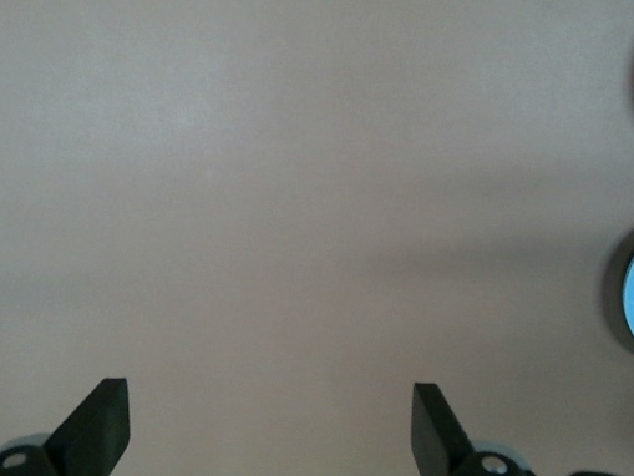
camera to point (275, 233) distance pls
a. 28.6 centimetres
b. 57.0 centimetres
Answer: b
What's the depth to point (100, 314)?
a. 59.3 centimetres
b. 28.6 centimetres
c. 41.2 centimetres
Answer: a
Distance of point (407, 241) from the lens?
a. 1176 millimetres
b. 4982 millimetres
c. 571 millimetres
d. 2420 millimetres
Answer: c
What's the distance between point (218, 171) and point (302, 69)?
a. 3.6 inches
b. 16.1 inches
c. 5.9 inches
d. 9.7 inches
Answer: c
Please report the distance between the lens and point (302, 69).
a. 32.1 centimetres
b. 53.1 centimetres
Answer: b
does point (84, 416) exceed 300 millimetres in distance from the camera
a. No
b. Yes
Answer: a
